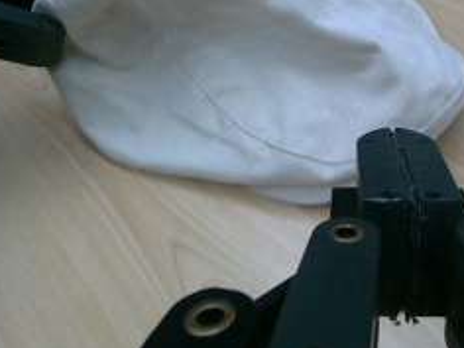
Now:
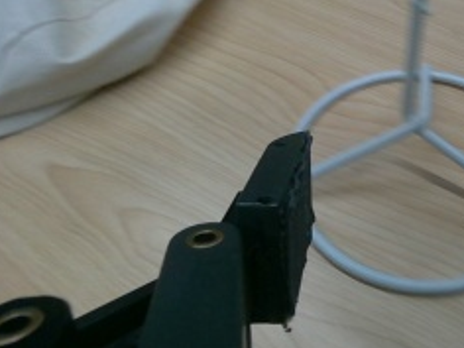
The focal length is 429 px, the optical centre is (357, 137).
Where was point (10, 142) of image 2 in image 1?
hidden
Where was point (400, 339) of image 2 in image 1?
out of view
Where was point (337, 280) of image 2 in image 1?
out of view
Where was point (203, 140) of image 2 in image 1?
out of view
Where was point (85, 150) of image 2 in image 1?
hidden
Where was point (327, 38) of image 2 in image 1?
out of view
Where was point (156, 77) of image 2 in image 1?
hidden
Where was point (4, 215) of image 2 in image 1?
out of view
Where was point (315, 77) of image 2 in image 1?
out of view
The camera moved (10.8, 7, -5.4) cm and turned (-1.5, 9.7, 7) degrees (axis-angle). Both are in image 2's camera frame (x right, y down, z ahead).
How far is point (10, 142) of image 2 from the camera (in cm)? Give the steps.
Same point in image 1: hidden, so can't triangulate
Depth by eye ≈ 23.5 cm
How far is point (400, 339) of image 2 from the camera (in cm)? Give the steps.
Same point in image 1: out of view, so can't triangulate
Depth by eye ≈ 16.4 cm
